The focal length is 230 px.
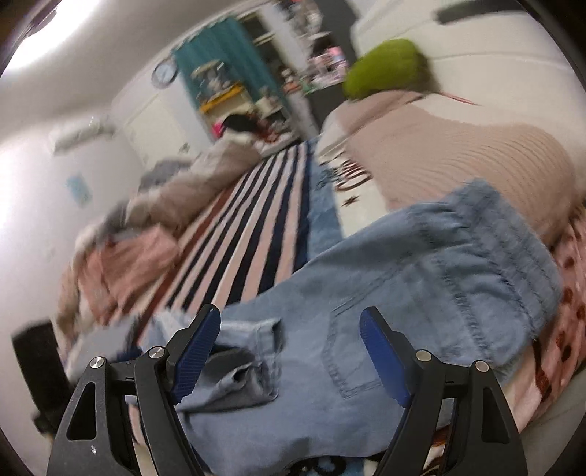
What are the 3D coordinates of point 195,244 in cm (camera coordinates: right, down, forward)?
(-31.4, -1.8, 72.0)

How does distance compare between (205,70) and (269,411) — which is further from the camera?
(205,70)

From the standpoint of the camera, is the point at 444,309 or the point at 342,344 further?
the point at 342,344

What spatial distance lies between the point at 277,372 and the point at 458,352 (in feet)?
0.617

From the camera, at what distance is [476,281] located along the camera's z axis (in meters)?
0.137

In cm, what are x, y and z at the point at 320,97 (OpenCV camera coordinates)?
(20.9, -97.4, 119.5)

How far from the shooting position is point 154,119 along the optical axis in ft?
8.375

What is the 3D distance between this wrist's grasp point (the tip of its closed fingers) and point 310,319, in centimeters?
14.0

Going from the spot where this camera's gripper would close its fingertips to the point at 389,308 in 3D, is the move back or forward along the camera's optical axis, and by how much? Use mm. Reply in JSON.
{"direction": "forward", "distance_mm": 66}

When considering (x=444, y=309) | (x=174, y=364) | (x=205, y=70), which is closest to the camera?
(x=174, y=364)

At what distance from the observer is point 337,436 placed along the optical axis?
0.421 feet

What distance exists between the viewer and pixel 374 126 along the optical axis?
0.552 m

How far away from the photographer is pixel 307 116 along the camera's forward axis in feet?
8.464

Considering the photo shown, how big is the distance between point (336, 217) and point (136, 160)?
3.749 m

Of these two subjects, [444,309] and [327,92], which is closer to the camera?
[444,309]

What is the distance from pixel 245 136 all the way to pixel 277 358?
1.995 metres

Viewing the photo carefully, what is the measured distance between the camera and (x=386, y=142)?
460mm

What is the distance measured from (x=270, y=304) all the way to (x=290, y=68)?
3.081 metres

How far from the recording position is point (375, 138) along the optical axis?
50.7 centimetres

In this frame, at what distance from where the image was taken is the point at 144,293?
0.601 meters

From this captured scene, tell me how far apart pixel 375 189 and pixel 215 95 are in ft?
9.039

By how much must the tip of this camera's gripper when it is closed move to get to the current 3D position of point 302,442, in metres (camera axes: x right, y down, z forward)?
(0.011, 0.121, 0.004)

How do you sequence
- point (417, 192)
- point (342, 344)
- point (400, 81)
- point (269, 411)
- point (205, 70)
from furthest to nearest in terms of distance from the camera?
1. point (205, 70)
2. point (400, 81)
3. point (417, 192)
4. point (342, 344)
5. point (269, 411)

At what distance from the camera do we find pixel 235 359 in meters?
0.217

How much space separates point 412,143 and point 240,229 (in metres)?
0.503

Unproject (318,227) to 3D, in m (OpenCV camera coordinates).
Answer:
(0.062, -0.046, 0.459)

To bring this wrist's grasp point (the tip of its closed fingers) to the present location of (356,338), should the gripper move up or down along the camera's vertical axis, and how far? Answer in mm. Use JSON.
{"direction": "down", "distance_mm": 55}
